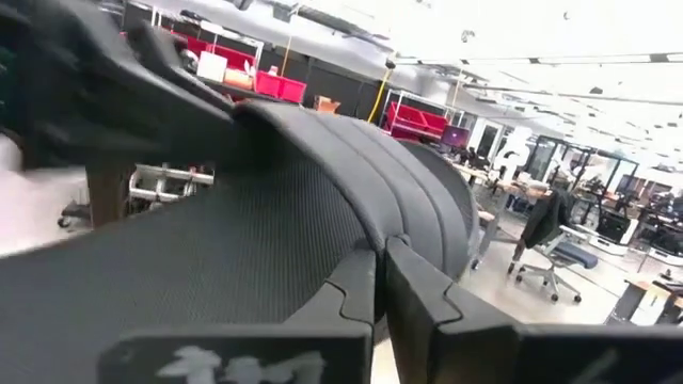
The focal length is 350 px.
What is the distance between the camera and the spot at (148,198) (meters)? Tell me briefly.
About 2.04 metres.
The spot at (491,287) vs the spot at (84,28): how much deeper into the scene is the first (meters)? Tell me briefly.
3.27 metres.
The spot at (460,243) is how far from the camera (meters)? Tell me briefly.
About 0.14 metres from the camera.
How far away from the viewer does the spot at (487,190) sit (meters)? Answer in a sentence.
The depth is 3.54 metres.
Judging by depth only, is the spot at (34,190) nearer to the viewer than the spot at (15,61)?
no
